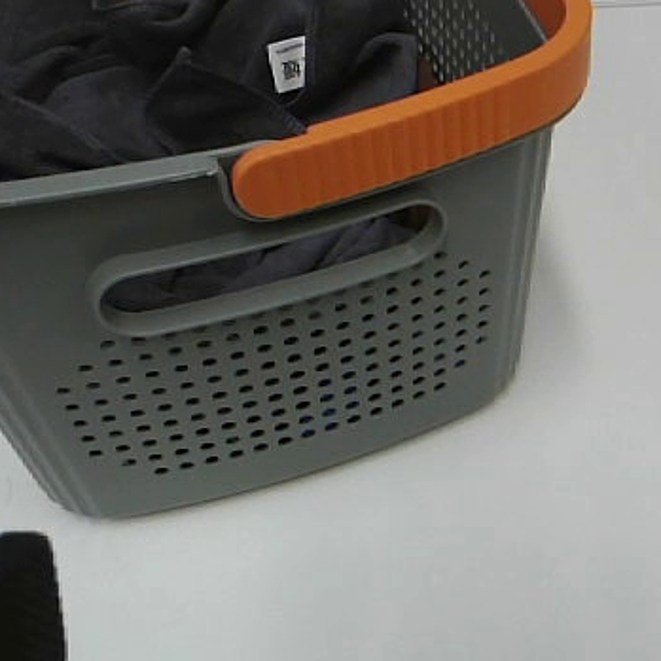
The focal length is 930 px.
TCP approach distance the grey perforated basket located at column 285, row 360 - 22.6 centimeters.
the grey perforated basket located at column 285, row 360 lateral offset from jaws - Left 5.1 centimeters.
